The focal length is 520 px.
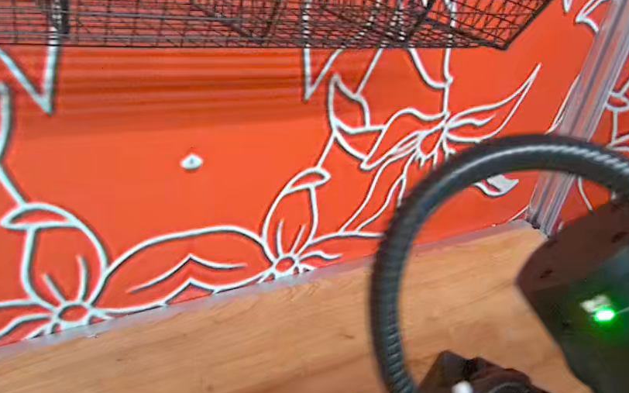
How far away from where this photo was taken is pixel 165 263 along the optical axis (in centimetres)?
52.0

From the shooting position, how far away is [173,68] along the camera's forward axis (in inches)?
17.64

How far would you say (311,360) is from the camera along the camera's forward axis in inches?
18.93

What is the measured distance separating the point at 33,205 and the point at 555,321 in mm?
405

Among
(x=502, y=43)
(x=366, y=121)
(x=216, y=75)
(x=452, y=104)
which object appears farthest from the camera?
(x=452, y=104)

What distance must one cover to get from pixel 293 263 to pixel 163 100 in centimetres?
24.6

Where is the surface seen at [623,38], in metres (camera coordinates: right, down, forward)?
(0.408, -0.190, 0.728)

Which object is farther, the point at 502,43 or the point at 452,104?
the point at 452,104

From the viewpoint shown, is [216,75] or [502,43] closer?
[502,43]

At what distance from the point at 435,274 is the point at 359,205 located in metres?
0.123

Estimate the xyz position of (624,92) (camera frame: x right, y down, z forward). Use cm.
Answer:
(42.5, -12.8, 74.6)

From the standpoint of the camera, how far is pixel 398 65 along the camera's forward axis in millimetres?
576

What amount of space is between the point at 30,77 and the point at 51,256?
0.484 feet

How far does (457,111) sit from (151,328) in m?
0.429

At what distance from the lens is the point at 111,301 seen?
504 mm

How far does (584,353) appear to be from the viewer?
0.608 ft

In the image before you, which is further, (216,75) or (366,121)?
(366,121)

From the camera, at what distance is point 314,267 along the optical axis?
0.638 meters

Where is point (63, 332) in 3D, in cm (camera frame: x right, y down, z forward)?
(-24.0, 12.3, 48.1)

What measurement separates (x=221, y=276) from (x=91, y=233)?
0.150 metres

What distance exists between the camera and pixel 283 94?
20.33 inches

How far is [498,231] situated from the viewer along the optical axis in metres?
0.791

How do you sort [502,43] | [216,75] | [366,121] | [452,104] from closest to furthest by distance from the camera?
[502,43], [216,75], [366,121], [452,104]
